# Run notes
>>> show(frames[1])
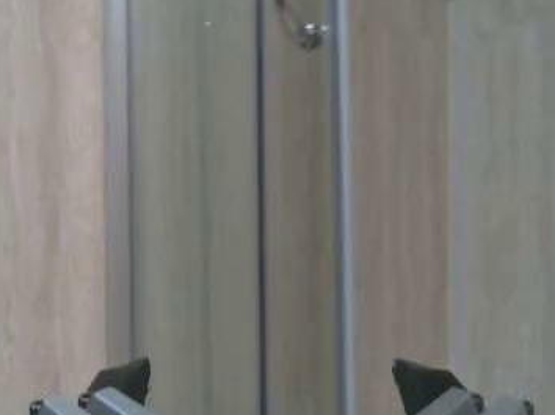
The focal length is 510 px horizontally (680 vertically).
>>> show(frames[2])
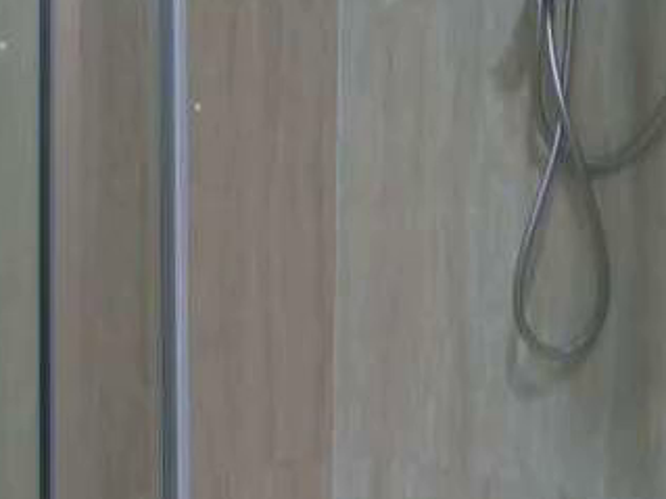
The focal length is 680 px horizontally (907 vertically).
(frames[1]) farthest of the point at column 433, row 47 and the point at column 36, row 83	the point at column 433, row 47
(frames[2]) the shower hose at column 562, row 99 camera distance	40.6 in
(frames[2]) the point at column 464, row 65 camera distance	44.3 in
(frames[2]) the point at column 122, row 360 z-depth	14.2 in
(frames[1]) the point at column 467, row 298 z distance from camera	46.8 in
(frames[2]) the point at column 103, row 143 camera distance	14.7 in
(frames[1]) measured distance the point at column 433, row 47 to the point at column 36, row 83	34.7 in
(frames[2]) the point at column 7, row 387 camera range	23.0 in
